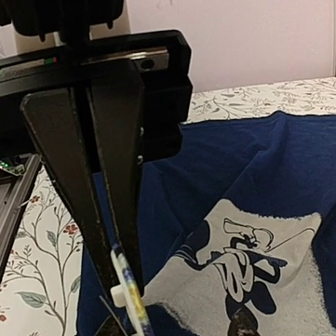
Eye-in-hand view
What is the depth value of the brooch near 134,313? 7.9 cm.
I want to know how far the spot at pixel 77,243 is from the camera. 29.9 cm.
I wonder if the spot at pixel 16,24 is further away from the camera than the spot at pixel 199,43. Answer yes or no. No.
